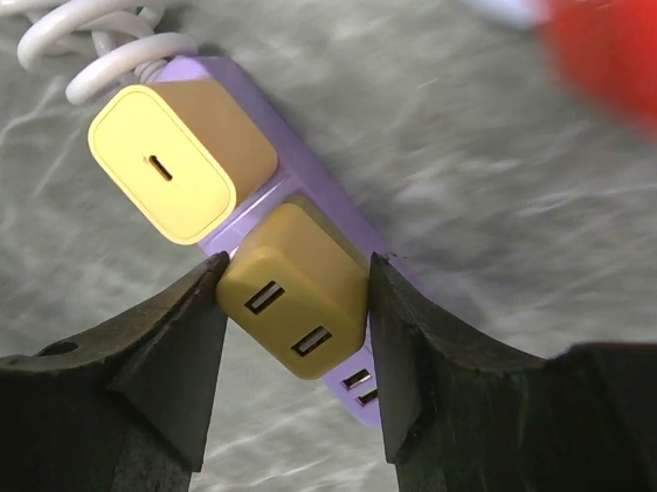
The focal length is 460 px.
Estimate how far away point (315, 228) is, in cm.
14.0
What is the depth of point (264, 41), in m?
0.18
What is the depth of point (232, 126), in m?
0.14
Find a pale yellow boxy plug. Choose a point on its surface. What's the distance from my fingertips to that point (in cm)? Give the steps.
Where the fingertips would meet: at (297, 266), depth ≈ 14.9 cm
Pale yellow boxy plug: at (179, 146), depth ≈ 11.8 cm
Ahead = object depth - fingertip depth = 11.8 - 14.9 = -3.1 cm
Right of the fingertips ≈ -2.9 cm
Down from the fingertips ≈ -3.5 cm
Distance = sqrt(ahead^2 + right^2 + down^2) = sqrt((-3.1)^2 + (-2.9)^2 + (-3.5)^2) = 5.5 cm
